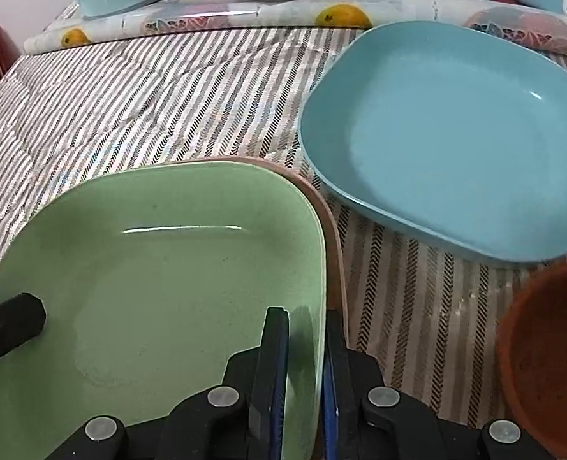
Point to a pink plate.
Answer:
[333, 227]

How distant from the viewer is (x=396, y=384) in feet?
0.444

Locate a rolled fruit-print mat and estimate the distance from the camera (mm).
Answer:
[346, 13], 234 mm

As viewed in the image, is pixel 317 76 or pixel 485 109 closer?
pixel 485 109

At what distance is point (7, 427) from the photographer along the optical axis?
11.3cm

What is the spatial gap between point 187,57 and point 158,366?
21.7cm

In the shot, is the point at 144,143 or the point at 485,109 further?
the point at 144,143

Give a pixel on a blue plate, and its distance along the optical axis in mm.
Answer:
(455, 144), 179 mm

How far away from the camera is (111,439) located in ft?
0.206

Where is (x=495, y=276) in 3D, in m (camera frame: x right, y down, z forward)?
(0.089, 0.020, 0.148)

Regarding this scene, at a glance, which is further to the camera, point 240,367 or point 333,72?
point 333,72

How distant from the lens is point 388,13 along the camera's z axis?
226 millimetres

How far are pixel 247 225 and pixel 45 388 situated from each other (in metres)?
0.114

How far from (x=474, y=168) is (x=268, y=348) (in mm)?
134

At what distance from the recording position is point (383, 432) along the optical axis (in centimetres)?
7.0

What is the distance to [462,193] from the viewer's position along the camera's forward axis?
0.166 metres

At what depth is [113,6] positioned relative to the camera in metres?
0.317

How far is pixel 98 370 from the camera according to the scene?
142mm

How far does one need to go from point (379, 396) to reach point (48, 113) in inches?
12.17

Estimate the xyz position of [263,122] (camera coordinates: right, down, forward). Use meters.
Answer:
(-0.012, -0.060, 0.213)
